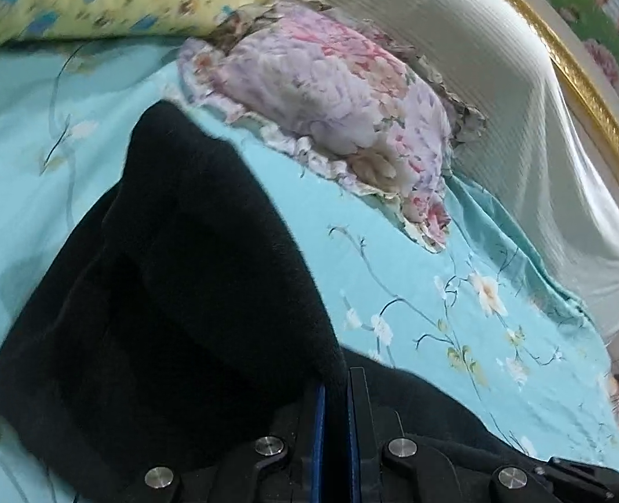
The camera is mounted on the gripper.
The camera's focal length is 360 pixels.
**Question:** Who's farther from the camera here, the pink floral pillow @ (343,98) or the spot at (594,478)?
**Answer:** The pink floral pillow @ (343,98) is further away.

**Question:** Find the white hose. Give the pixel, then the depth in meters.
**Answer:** I don't see the white hose anywhere in the frame.

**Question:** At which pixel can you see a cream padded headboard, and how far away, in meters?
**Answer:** (488,69), 0.51 m

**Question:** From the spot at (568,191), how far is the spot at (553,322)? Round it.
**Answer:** It comes to 0.31 m.

